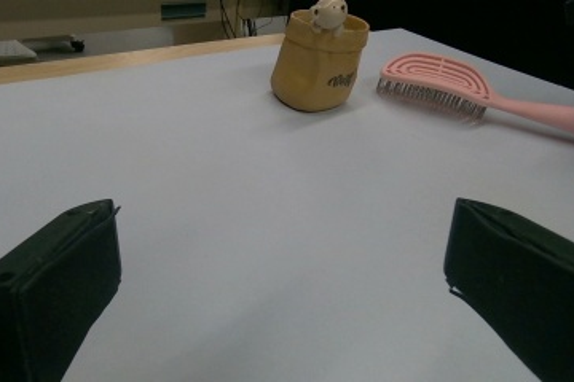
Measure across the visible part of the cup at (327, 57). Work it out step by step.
True size ≈ 7.4 cm
Edge pixels: (282, 44), (357, 66)
Apparent size = √((357 − 282)² + (66 − 44)²) = 78 px
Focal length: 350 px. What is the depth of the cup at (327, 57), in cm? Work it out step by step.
Distance = focal length × true size ÷ apparent size = 350 × 7.4 ÷ 78 = 33.2 cm
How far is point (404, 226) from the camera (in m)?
0.230
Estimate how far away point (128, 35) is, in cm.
210.4
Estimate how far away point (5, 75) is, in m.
0.344
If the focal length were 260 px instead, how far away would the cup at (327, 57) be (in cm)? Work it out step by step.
Distance = focal length × true size ÷ apparent size = 260 × 7.4 ÷ 78 = 24.7 cm
